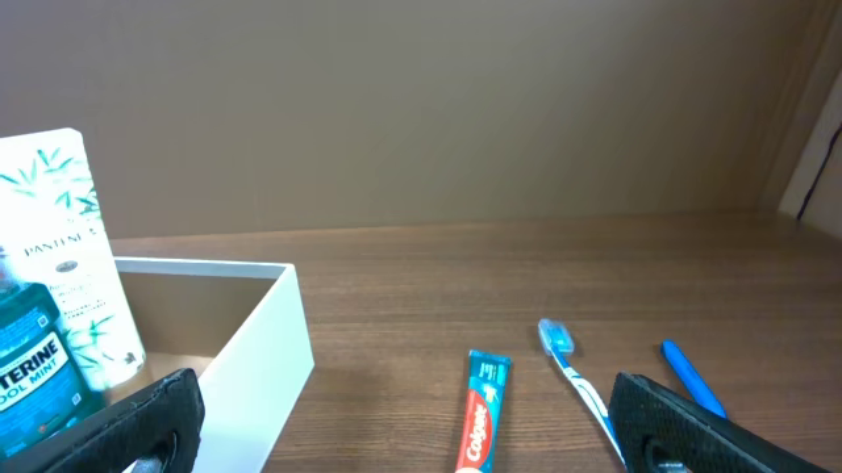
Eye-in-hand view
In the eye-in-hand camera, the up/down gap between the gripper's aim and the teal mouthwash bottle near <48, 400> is 0.13 m down.
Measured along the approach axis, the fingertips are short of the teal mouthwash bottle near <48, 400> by 0.12 m.
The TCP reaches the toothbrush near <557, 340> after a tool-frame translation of 0.12 m to the right, 0.17 m down and 0.23 m forward.
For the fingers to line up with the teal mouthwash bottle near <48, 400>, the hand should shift 0.23 m to the left.
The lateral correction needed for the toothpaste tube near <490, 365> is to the right.
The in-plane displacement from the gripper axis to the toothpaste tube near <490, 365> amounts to 0.06 m to the right and 0.17 m down.
